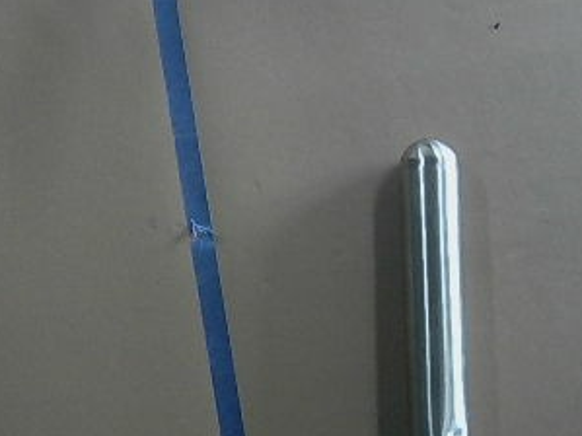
The real-world distance between point (x=78, y=168) and point (x=248, y=113) is approximately 7 cm.
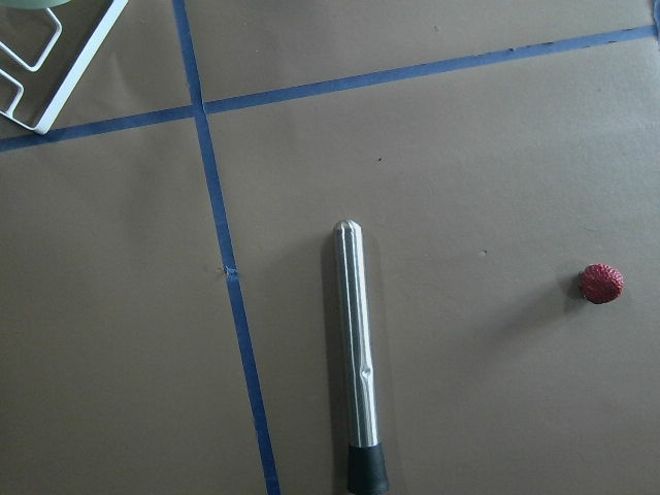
The real-world distance between point (x=78, y=126) and point (x=482, y=133) is approximately 33 cm.
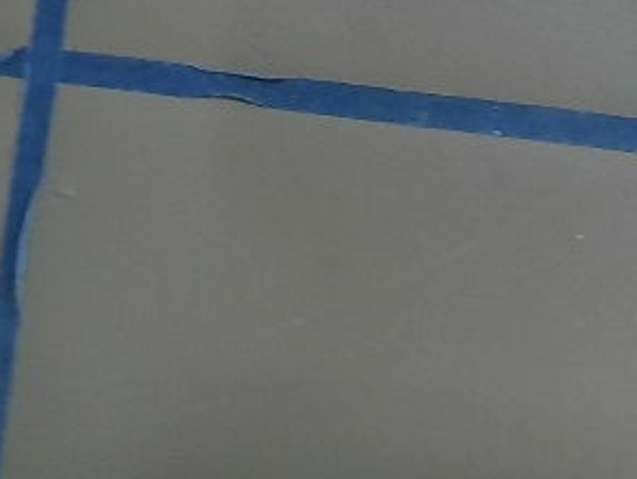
The real-world distance between point (x=214, y=342) and point (x=585, y=262) is approximately 11 cm.
